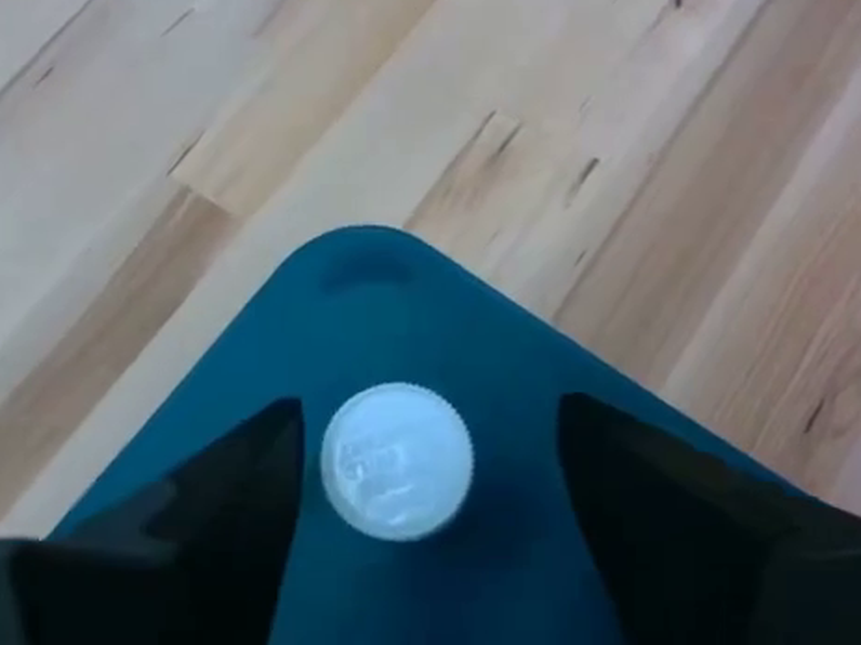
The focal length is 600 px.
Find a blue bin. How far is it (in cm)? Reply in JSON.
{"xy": [385, 294], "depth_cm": 11.8}
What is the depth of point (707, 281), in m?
0.168
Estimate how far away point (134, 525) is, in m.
0.062
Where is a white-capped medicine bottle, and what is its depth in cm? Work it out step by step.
Location: (397, 461)
Edges: (396, 381), (396, 541)
Size in pixels = 541 - 381 = 160 px
Actual size: about 2.6 cm
Distance from the camera = focal length * actual size / size in pixels = 600 * 2.6 / 160 = 9.8 cm
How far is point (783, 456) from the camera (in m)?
0.150
